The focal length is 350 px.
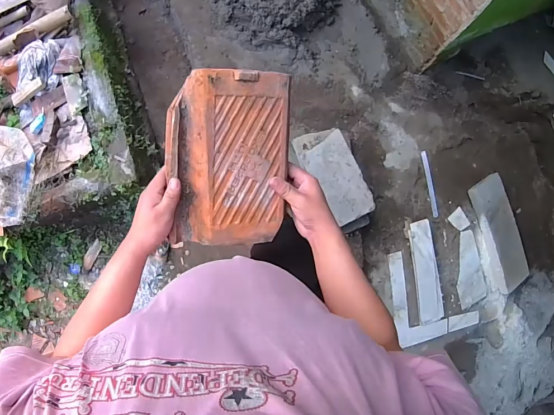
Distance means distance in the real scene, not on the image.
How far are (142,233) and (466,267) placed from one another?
161.5cm

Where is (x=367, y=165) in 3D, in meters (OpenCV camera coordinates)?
(0.430, -0.188, 1.572)

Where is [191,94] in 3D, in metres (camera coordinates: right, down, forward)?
(-0.131, -0.177, 0.510)

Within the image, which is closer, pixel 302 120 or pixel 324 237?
pixel 324 237

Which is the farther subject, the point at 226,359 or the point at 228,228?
the point at 228,228

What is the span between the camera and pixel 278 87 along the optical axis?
54.4 centimetres

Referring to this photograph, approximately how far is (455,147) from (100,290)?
5.666ft

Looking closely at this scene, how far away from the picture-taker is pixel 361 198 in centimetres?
133.9

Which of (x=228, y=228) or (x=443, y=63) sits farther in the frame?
(x=443, y=63)

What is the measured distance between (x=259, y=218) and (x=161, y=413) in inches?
15.98

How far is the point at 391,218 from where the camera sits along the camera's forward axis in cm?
157.7

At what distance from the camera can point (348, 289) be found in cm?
55.0

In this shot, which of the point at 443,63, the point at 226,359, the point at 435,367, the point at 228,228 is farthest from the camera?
the point at 443,63

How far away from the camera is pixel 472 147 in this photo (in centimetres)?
162.1

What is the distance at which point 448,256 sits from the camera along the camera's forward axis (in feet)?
5.081

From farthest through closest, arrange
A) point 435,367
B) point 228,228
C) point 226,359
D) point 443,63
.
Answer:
point 443,63 → point 228,228 → point 435,367 → point 226,359

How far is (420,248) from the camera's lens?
154.8 cm

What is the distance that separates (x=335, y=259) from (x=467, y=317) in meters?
1.585

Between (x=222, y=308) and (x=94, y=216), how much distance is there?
1305mm

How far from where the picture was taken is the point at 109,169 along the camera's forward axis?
1229 mm

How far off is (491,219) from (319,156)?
0.977 m

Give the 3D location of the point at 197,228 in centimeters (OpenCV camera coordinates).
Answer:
(-13.2, 3.7, 56.9)

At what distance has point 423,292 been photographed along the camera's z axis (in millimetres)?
1541
